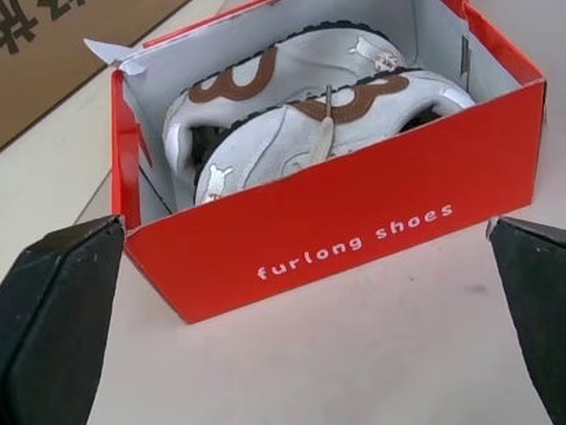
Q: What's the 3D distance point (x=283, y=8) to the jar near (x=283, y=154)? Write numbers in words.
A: No jar in view.
Q: How far off is the shoes near (x=292, y=111) from whoever took this picture? Write numbers in words.
A: Twenty-seven centimetres.
